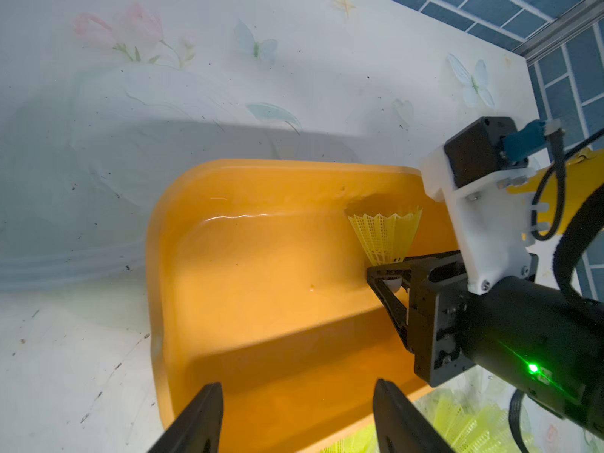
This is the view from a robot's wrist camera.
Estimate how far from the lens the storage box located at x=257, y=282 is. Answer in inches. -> Somewhere near 8.0 in.
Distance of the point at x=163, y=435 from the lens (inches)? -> It's 2.5 in away.
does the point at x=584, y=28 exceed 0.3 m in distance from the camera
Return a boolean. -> true
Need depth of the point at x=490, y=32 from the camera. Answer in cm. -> Depth: 48.0 cm.
